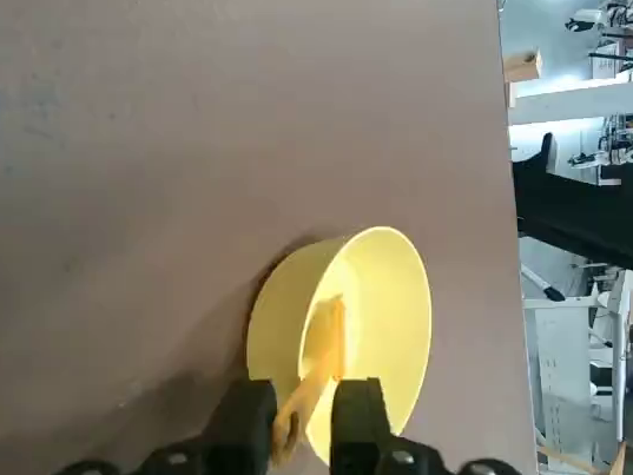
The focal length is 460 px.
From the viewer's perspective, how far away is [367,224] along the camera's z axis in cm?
29.2

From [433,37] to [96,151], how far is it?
0.942 ft

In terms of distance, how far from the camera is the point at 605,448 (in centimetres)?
241.5

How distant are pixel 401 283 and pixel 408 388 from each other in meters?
0.06

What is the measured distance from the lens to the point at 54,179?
0.15 metres

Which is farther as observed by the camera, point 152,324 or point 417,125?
point 417,125

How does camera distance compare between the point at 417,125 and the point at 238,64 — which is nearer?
the point at 238,64

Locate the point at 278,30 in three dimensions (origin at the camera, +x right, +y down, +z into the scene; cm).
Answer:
(-1.8, -10.1, 22.8)

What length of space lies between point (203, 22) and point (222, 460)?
16.8 centimetres

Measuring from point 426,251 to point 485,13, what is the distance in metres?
0.25

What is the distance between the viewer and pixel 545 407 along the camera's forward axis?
8.352 ft

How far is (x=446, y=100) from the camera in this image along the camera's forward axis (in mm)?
378

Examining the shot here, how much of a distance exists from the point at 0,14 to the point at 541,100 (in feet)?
6.58

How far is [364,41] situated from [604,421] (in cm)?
281.9

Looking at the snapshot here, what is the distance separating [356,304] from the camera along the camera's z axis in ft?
0.91

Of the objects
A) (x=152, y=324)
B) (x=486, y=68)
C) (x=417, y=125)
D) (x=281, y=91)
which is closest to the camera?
(x=152, y=324)

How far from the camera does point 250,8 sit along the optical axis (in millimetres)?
213

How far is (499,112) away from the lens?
482mm

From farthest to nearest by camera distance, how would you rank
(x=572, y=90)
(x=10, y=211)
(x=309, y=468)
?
(x=572, y=90)
(x=309, y=468)
(x=10, y=211)

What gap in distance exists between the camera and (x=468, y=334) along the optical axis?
1.439 ft

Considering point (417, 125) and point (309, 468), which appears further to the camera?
point (417, 125)

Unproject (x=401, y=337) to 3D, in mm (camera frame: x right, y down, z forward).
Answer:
(51, 60, 270)

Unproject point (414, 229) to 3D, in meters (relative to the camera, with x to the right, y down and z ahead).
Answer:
(0.074, -0.006, 0.343)
